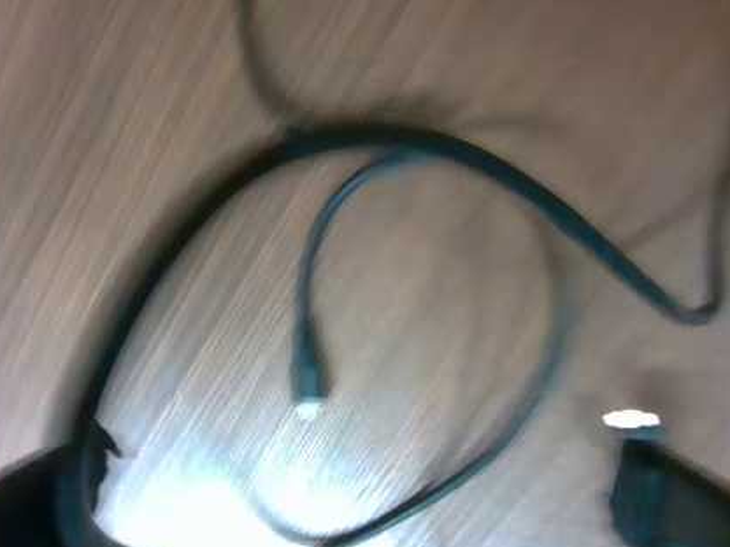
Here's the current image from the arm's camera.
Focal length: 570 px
Prompt: how far is the surface at (x=530, y=200) from the surface at (x=457, y=516) in real life
Round it.
Response: Estimated: 15 centimetres.

Prompt: how far is the surface at (x=553, y=204) from the surface at (x=32, y=211) in real life
Round it.
Response: Estimated: 29 centimetres.

Prompt: how far is the surface at (x=164, y=509) from the surface at (x=497, y=127) in real life
Round it.
Response: Estimated: 28 centimetres.

